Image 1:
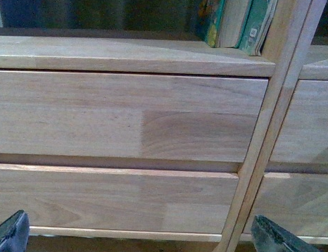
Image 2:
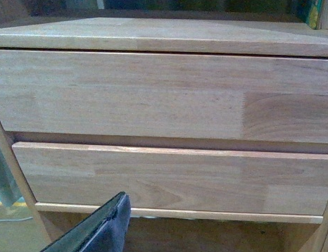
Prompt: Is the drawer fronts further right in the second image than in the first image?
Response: Yes.

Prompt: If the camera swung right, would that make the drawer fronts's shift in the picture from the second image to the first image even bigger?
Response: Yes.

